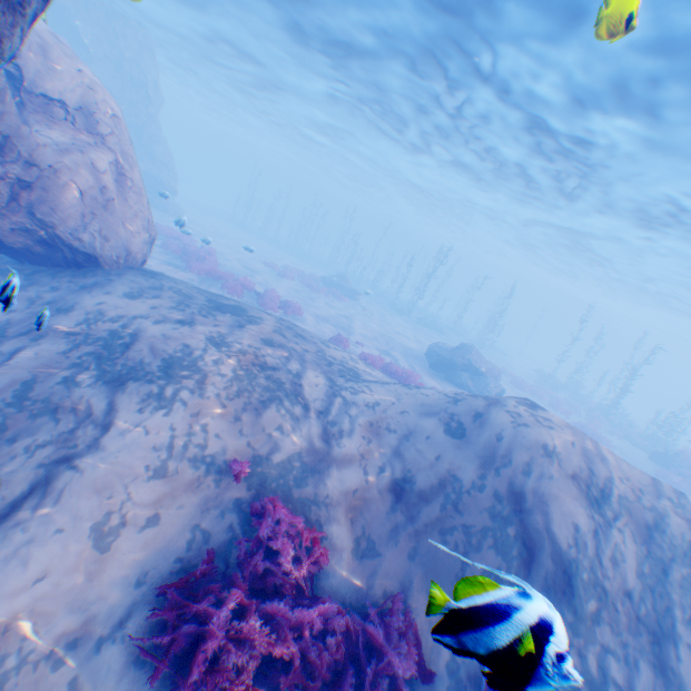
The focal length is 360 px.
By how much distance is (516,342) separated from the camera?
242 ft

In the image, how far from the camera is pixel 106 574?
4.05 metres

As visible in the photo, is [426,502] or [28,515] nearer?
[28,515]

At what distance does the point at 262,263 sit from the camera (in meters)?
29.7

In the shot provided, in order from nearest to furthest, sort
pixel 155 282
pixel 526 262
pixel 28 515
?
pixel 28 515 → pixel 155 282 → pixel 526 262

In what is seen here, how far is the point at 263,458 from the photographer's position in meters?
5.71

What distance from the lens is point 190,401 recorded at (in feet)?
19.3

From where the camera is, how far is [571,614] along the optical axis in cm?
522

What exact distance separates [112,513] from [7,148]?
24.9 feet

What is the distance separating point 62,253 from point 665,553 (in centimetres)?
1341

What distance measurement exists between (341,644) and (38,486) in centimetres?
422

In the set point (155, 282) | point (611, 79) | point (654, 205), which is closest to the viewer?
point (155, 282)

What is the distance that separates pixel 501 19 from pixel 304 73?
50.9ft

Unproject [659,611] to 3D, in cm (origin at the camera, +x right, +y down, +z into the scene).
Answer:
(480, 406, 538)

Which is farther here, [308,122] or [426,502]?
[308,122]

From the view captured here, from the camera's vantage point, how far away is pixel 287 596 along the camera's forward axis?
4216mm

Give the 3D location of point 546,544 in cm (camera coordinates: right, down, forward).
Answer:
(316, 313, 554)

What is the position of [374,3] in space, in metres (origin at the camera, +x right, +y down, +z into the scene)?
(1.07, -12.54, 13.14)

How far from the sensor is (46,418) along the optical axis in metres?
5.20

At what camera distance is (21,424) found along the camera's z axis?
5080mm

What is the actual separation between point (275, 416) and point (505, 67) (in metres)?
15.2

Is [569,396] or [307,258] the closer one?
[569,396]

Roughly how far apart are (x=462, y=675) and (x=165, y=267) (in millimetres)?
17987
